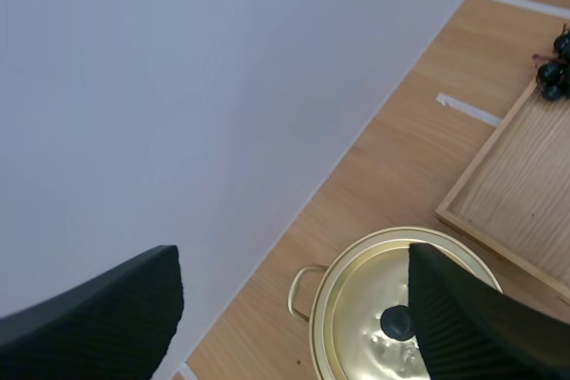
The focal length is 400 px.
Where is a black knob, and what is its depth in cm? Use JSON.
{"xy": [394, 321], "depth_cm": 30.8}
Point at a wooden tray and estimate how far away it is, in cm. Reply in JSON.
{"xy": [557, 193], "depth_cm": 38.7}
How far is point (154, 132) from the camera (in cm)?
31.2
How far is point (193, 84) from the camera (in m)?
0.318
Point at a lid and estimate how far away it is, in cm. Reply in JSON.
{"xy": [364, 347], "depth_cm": 33.5}
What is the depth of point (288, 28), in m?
0.360
